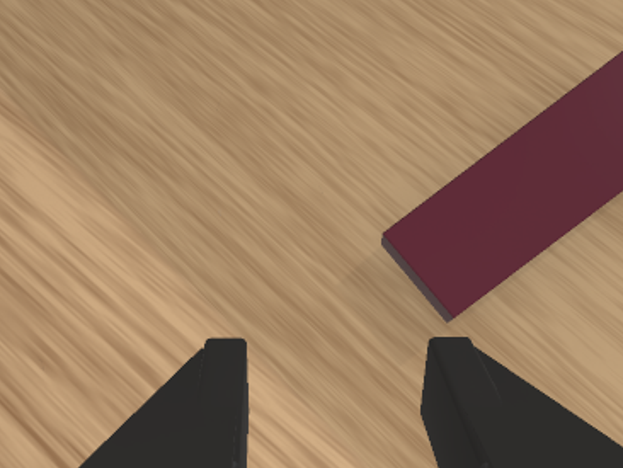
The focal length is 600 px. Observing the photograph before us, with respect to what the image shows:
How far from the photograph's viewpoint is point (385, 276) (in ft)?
0.631

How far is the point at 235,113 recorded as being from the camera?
21.1 centimetres

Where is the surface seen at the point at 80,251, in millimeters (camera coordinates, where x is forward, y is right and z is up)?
(206, -83, -6)

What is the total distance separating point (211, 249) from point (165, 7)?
0.321 ft

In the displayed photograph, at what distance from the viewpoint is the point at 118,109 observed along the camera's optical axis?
0.216 m

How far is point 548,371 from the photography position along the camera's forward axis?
0.596 ft

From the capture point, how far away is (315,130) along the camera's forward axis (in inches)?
8.11

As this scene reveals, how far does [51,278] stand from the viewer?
20.5 cm

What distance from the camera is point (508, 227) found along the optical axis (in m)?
0.175

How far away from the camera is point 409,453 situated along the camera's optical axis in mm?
180

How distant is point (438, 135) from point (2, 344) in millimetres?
166

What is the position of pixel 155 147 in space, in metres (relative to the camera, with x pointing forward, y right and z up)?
(0.211, -0.057, 0.032)

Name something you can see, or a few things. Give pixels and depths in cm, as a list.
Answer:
- block (538, 184): 17.7 cm
